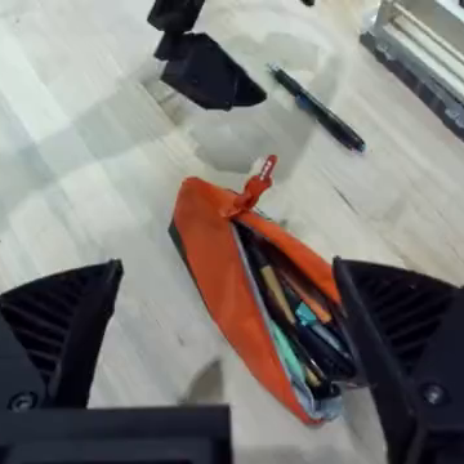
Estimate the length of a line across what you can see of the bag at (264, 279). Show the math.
Actual size ~ 20.1 cm
Edges: (218, 187), (333, 416)
Apparent size = sqrt((333 - 218)**2 + (416 - 187)**2) = 256 px
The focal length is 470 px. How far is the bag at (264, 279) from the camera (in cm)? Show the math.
Distance = focal length * actual size / apparent size = 470 * 20.1 / 256 = 36.9 cm
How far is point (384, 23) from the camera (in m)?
0.482
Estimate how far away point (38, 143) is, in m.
0.522
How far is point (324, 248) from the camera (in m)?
0.455
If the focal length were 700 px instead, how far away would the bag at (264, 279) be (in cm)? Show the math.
Distance = focal length * actual size / apparent size = 700 * 20.1 / 256 = 55.0 cm
